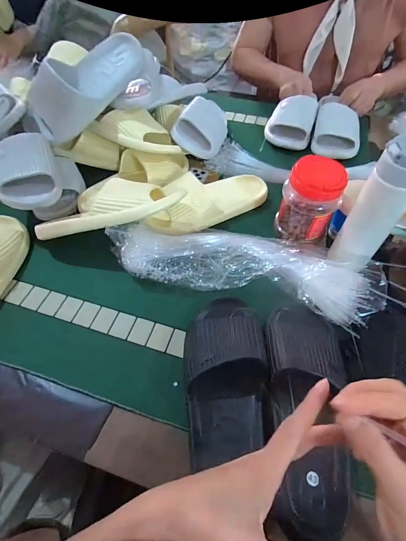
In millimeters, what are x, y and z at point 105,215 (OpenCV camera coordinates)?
(-151, -85, 454)

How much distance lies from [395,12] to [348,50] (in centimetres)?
13.5

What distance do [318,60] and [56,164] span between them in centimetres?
75.1

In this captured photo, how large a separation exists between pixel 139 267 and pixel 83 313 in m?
0.114

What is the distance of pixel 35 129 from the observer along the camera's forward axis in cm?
58.2

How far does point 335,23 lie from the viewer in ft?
2.472

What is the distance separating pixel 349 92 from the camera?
0.741 meters

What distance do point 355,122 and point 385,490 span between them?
30.21 inches

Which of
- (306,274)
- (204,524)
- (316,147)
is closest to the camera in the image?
(204,524)

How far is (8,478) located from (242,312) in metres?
0.425

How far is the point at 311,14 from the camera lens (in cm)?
75.8

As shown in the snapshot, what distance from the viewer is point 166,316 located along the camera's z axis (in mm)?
460

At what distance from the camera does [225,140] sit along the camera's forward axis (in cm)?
72.1

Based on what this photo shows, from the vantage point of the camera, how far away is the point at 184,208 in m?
0.537

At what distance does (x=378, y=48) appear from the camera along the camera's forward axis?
778mm

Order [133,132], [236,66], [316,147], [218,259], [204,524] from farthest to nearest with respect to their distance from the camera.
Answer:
[236,66] > [316,147] > [133,132] > [218,259] > [204,524]

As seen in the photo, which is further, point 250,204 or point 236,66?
point 236,66

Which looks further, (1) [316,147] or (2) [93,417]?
(1) [316,147]

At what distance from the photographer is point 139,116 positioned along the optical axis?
61.7 centimetres

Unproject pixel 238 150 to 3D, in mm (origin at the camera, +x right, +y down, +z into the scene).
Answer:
(84, -289, 708)

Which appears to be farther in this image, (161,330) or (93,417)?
(161,330)

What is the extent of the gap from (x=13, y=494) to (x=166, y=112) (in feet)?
2.460

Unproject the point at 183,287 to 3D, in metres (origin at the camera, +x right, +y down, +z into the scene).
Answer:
(-0.032, 0.028, 0.485)
